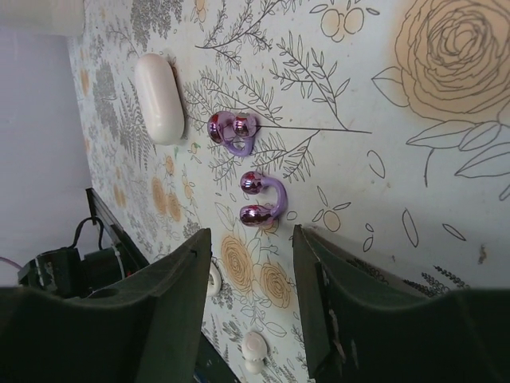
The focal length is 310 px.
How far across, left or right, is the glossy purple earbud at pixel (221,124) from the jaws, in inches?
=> Approximately 0.7 in to the left.
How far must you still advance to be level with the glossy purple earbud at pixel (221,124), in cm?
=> Approx. 5.5 cm.
